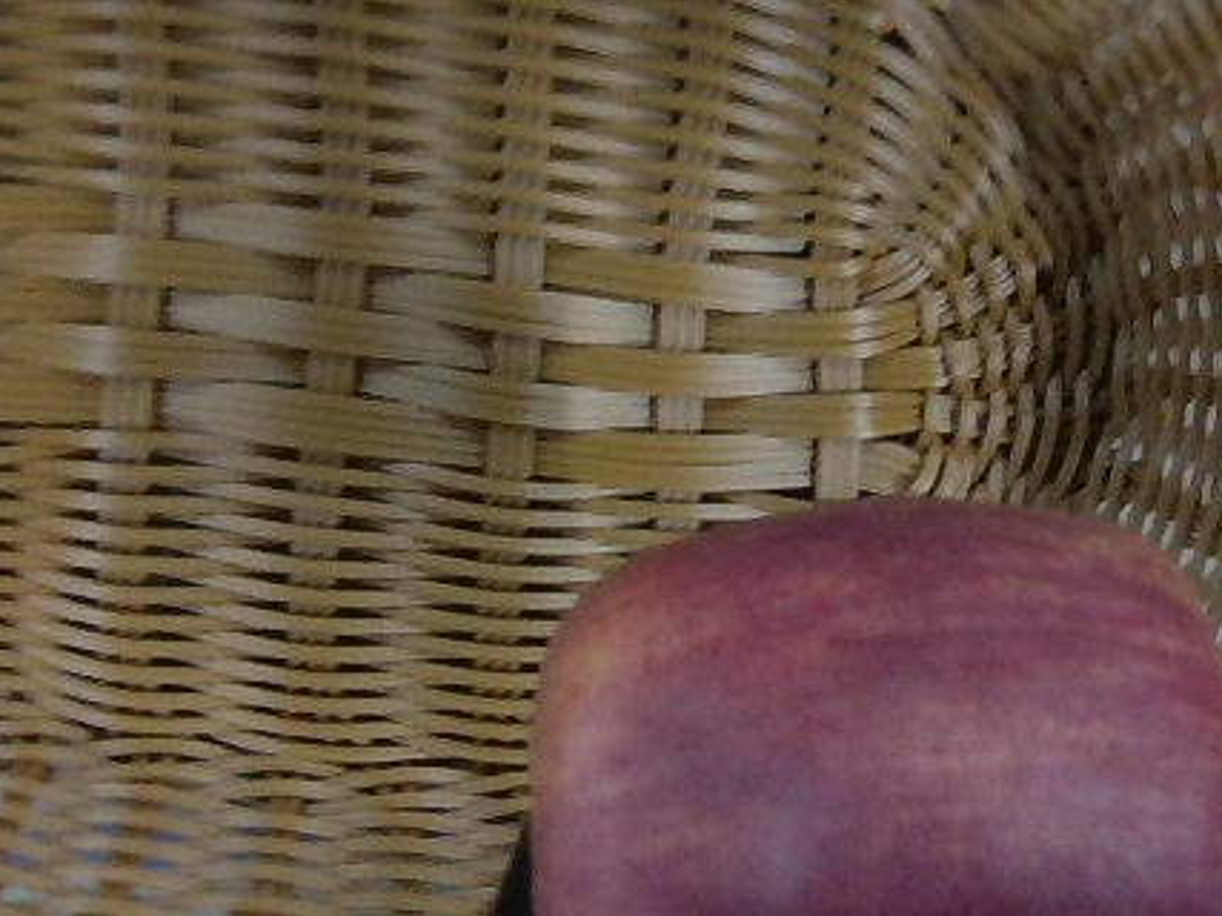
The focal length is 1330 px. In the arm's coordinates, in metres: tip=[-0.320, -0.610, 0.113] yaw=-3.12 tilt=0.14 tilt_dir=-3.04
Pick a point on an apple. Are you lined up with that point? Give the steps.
Apple: at (900, 788)
Spot straight below the gripper: (763, 621)
Offset right in the picture ≈ -0.003 m
Offset up in the picture ≈ 0.018 m (as if seen from straight overhead; perspective puts the point's pixel below the landing spot)
Picture right, in the arm's axes = (cos(yaw), sin(yaw)) = (cos(-3.12), sin(-3.12)) = (-1.000, -0.022)
Picture up, in the arm's axes = (-sin(yaw), cos(yaw)) = (0.022, -1.000)
Move = offset right × picture right + offset up × picture up = -0.003 × (-1.000, -0.022) + 0.018 × (0.022, -1.000) = (0.003, -0.018) m
Target = tip + move = (-0.320, -0.610) + (0.003, -0.018) = (-0.317, -0.628) m
Length of the move = √(0.003² + (-0.018)²) = 0.018 m
Lined up (within 0.02 m)? 0.018 < 0.02, so yes
